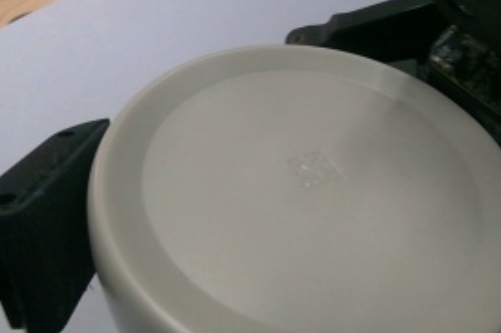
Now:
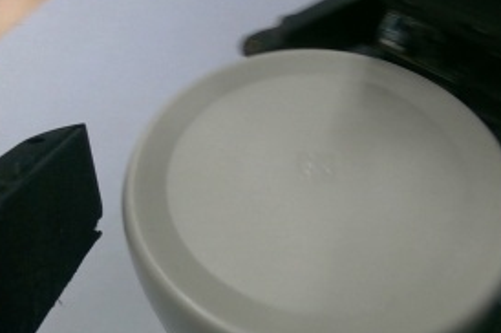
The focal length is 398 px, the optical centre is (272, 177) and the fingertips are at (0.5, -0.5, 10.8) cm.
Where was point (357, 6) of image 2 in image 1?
[414, 14]
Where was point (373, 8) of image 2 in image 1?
[434, 22]
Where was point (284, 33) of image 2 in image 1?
[329, 32]
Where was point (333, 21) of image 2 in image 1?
[386, 27]
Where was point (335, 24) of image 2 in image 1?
[388, 33]
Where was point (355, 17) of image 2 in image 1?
[411, 29]
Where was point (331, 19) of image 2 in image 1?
[383, 24]
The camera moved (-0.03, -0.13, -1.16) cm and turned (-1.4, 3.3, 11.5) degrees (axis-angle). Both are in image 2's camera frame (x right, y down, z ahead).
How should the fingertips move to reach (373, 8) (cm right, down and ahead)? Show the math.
In image 1: (434, 22)
Lens distortion: small
Without the rotation = (434, 22) rotated by (1.4, -3.3, -11.5) degrees = (375, -13)
Parallax in y = -13 - 8 = -21 px
Pixels from centre = -13 - 177 = -190 px
Depth = (focal length * move down - pixels from centre * move ahead) / parallax = (398 * (-0.13) - (-190) * (-1.16)) / (-21) = (-51.74 - 220.4) / (-21) = -272.14 / (-21) = 13.0 cm
Right of the camera = (x - centre x) * depth / focal length = (373 - 272) * 13.0 / 398 = 3.3 cm
Down from the camera = (y - centre y) * depth / focal length = (8 - 177) * 13.0 / 398 = -5.5 cm
From the fingertips = (right, down, depth) - fingertips = (3.3, -5.5, 13.0) - (0.5, -0.5, 10.8) = (2.8, -5.0, 2.2) cm
Between the fingers? no
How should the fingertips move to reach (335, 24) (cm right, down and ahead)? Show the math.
In image 1: (388, 33)
Lens distortion: small
Without the rotation = (388, 33) rotated by (1.4, -3.3, -11.5) degrees = (333, 6)
Parallax in y = 6 - 24 = -18 px
Pixels from centre = 6 - 177 = -171 px
Depth = (focal length * move down - pixels from centre * move ahead) / parallax = (398 * (-0.13) - (-171) * (-1.16)) / (-18) = (-51.74 - 198.36) / (-18) = -250.1 / (-18) = 13.9 cm
Right of the camera = (x - centre x) * depth / focal length = (335 - 272) * 13.9 / 398 = 2.2 cm
Down from the camera = (y - centre y) * depth / focal length = (24 - 177) * 13.9 / 398 = -5.3 cm
From the fingertips = (right, down, depth) - fingertips = (2.2, -5.3, 13.9) - (0.5, -0.5, 10.8) = (1.7, -4.8, 3.1) cm
Between the fingers? no
